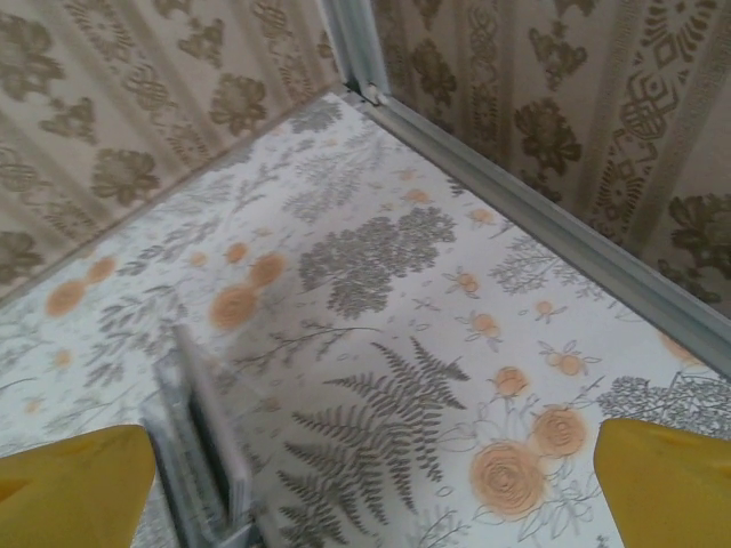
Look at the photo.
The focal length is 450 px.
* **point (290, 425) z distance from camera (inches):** 12
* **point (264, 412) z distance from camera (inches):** 12
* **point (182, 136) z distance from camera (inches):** 18
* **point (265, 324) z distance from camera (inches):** 14
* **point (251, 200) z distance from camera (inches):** 17
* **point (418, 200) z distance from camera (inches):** 15
